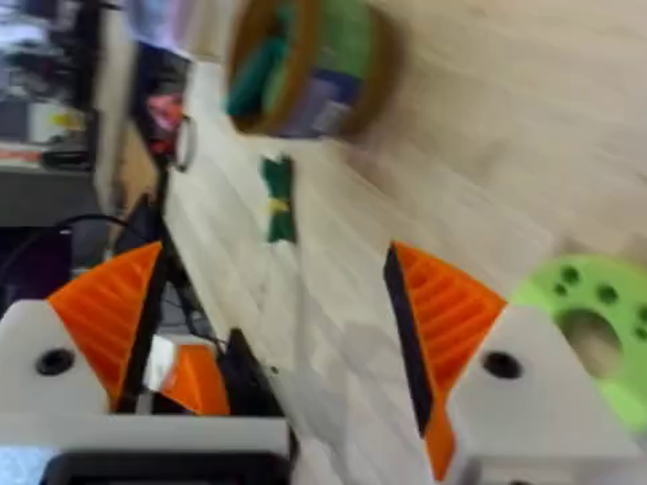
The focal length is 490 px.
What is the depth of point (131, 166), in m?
1.794
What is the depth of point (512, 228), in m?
0.301
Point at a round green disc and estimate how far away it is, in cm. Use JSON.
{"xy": [595, 284], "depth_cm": 23.8}
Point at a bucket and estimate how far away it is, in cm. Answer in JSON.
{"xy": [321, 86], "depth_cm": 37.7}
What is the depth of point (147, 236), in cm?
100.9
